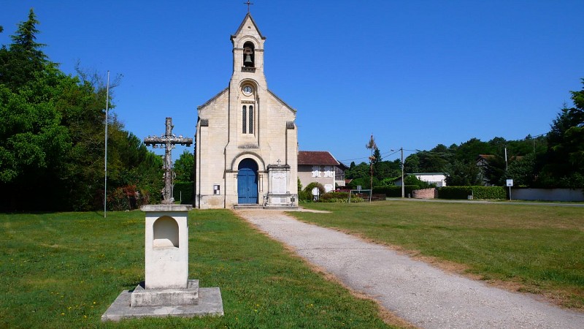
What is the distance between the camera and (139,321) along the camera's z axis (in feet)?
21.6

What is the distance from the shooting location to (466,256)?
40.5 feet

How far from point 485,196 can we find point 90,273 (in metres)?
55.0

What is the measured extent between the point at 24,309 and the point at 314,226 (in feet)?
49.8

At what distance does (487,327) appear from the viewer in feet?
21.7

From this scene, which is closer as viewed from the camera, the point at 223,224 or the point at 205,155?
the point at 223,224

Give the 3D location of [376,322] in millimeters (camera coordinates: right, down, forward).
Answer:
(1204, 2247, 6832)

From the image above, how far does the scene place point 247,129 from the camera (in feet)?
115

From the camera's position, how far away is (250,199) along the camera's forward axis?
114 feet

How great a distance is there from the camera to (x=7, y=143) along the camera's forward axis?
2552 centimetres

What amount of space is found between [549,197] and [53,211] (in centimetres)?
4531

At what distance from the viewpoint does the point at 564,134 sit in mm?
48281

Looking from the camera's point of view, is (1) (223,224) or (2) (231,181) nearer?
(1) (223,224)

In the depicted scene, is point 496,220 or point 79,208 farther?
point 79,208

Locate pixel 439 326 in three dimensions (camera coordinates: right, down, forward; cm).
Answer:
(208, 228, 673)

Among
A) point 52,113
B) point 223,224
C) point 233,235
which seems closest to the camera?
point 233,235

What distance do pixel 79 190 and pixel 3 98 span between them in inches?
294

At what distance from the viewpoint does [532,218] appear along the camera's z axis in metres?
24.5

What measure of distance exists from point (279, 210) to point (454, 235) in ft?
55.4

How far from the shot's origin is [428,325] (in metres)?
6.78

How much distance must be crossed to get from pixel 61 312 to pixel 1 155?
21.9m

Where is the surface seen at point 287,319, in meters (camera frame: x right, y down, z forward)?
(-0.07, 2.21, 6.80)

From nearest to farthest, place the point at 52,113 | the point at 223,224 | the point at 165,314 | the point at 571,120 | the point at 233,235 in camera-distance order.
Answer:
the point at 165,314 → the point at 233,235 → the point at 223,224 → the point at 52,113 → the point at 571,120
